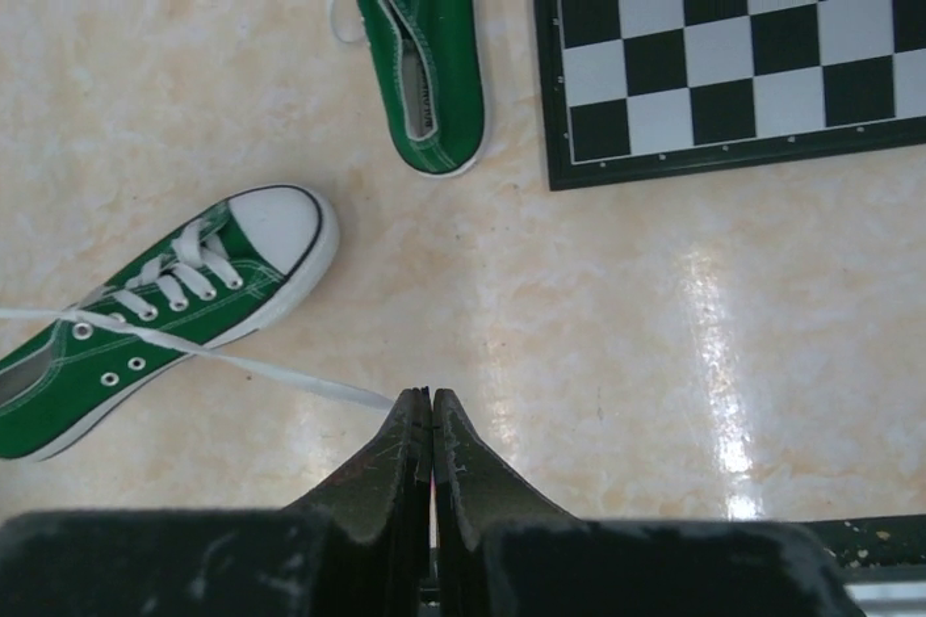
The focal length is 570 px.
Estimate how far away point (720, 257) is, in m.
0.362
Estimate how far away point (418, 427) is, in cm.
11.1
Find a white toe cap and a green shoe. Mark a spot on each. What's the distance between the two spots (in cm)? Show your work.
White toe cap: at (276, 215), depth ≈ 37.2 cm
Green shoe: at (419, 32), depth ≈ 34.1 cm
Difference in the image plane ≈ 14.2 cm
Depth difference = 37.2 - 34.1 = 3.1 cm
Straight-line distance = √(difference in the image plane² + depth difference²) = √(14.2² + 3.1²) = 14.5 cm
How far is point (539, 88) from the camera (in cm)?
38.0
